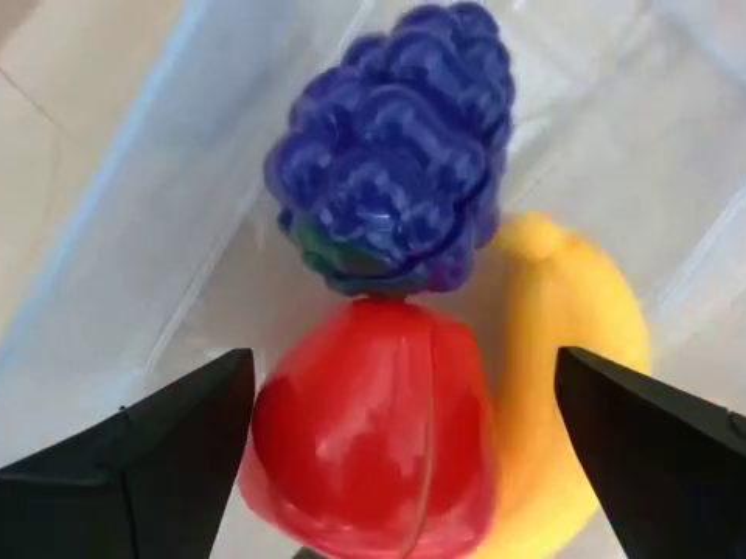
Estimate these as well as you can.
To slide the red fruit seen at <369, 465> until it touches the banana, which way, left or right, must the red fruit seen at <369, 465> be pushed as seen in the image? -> right
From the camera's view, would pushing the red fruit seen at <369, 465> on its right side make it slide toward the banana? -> no
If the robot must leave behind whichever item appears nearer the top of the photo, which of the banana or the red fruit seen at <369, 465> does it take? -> the red fruit
